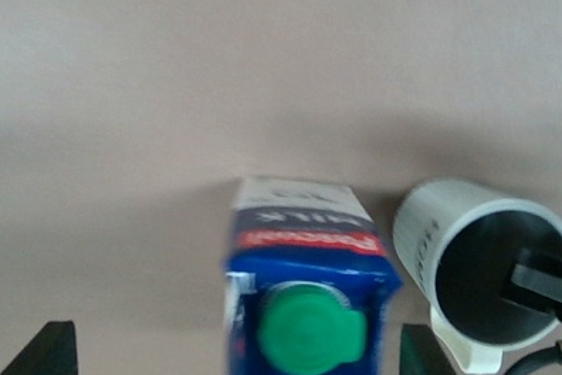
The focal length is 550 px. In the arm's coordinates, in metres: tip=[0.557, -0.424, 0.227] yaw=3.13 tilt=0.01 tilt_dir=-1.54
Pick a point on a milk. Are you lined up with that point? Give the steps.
Milk: pixel (310, 371)
Spot straight below the gripper: (244, 314)
Error right in the image ~ 0.022 m
Error up in the image ~ -0.018 m
Image right, in the arm's axes = (cos(yaw), sin(yaw)) = (cos(3.13), sin(3.13)) = (-1.000, 0.012)
Image up, in the arm's axes = (-sin(yaw), cos(yaw)) = (-0.012, -1.000)
Move = error right * image right + error up * image up = 0.022 * (-1.000, 0.012) + (-0.018) * (-0.012, -1.000) = (-0.022, 0.018) m
Target = tip + move = (0.557, -0.424) + (-0.022, 0.018) = (0.535, -0.406) m
Length of the move = sqrt((-0.022)**2 + 0.018**2) = 0.028 m
Lined up (within 0.02 m)? 0.028 >= 0.02, so no
